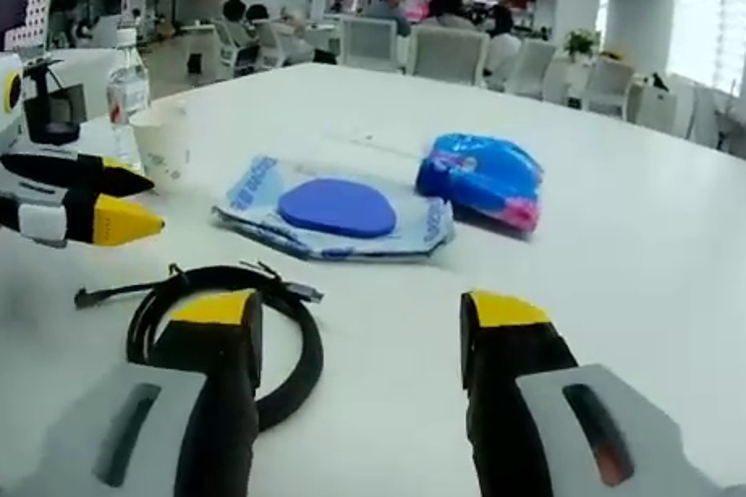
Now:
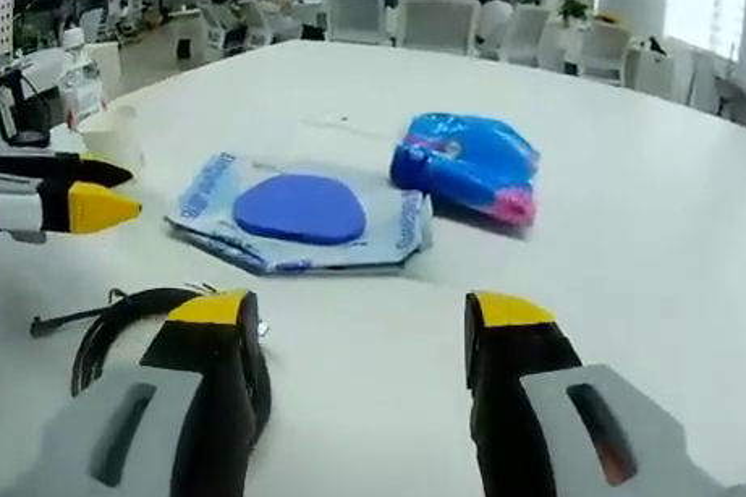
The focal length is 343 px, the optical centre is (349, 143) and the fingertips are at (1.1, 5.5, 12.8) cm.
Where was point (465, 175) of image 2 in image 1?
[481, 186]
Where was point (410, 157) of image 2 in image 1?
[434, 169]
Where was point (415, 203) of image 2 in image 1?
[438, 206]
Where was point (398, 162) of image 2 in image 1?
[424, 173]
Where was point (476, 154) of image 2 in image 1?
[490, 168]
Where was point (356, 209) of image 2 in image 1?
[388, 210]
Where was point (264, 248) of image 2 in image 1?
[308, 238]
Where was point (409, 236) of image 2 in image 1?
[435, 231]
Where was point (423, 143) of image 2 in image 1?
[445, 158]
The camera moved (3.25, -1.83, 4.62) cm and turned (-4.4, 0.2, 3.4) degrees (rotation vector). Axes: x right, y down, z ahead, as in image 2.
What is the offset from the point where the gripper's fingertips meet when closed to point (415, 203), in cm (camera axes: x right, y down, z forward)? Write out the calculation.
Match in image 1: (438, 206)
Lens distortion: small
Without the rotation = (438, 206) rotated by (4.4, -0.2, -3.4) degrees = (439, 174)
Disparity in y = 174 - 203 = -29 px
Pixels from centre = 174 - 143 = 31 px
Depth = (focal length * move down - pixels from centre * move ahead) / disparity = (343 * (-1.83) - 31 * 4.62) / (-29) = (-627.69 - 143.22) / (-29) = -770.91 / (-29) = 26.6 cm
Right of the camera = (x - centre x) * depth / focal length = (415 - 349) * 26.6 / 343 = 5.1 cm
Down from the camera = (y - centre y) * depth / focal length = (203 - 143) * 26.6 / 343 = 4.7 cm
From the fingertips = (right, down, depth) - fingertips = (5.1, 4.7, 26.6) - (1.1, 5.5, 12.8) = (4.0, -0.8, 13.8) cm
Between the fingers? no
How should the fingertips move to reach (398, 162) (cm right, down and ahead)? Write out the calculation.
Match in image 1: (424, 173)
Lens distortion: small
Without the rotation = (424, 173) rotated by (4.4, -0.2, -3.4) degrees = (423, 142)
Disparity in x = 423 - 398 = 25 px
Pixels from centre = 423 - 349 = 74 px
Depth = (focal length * move right - pixels from centre * move ahead) / disparity = (343 * 3.25 - 74 * 4.62) / 25 = (1114.75 - 341.88) / 25 = 772.87 / 25 = 30.9 cm
Right of the camera = (x - centre x) * depth / focal length = (398 - 349) * 30.9 / 343 = 4.4 cm
Down from the camera = (y - centre y) * depth / focal length = (162 - 143) * 30.9 / 343 = 1.7 cm
From the fingertips = (right, down, depth) - fingertips = (4.4, 1.7, 30.9) - (1.1, 5.5, 12.8) = (3.3, -3.8, 18.1) cm
Between the fingers? no
